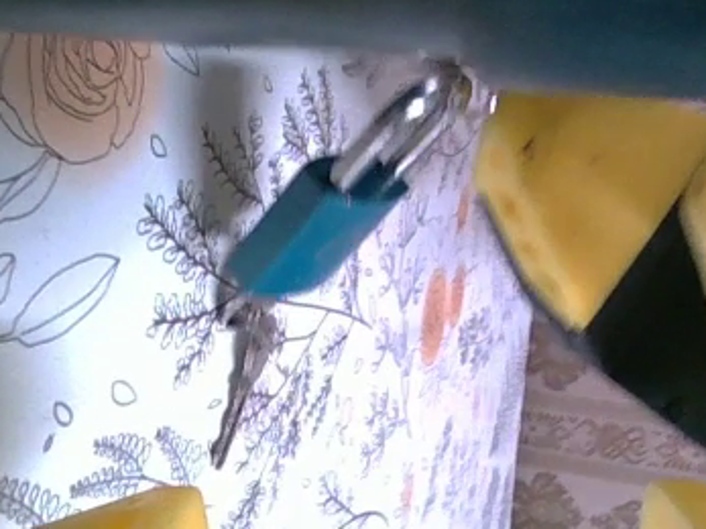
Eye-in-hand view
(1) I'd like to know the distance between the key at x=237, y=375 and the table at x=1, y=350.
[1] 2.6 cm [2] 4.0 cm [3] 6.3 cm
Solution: 3
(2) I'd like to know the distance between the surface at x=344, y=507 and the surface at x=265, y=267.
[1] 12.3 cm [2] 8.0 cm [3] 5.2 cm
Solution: 1
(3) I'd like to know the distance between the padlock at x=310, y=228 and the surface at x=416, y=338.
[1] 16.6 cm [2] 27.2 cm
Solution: 1
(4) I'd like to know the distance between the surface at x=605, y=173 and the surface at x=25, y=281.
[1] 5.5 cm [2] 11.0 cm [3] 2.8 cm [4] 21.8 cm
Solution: 2
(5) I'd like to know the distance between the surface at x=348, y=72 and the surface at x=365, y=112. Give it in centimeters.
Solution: 1.7 cm
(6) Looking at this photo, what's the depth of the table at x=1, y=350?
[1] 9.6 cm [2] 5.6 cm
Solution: 1
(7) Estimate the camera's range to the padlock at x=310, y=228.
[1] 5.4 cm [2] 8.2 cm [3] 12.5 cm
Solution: 3
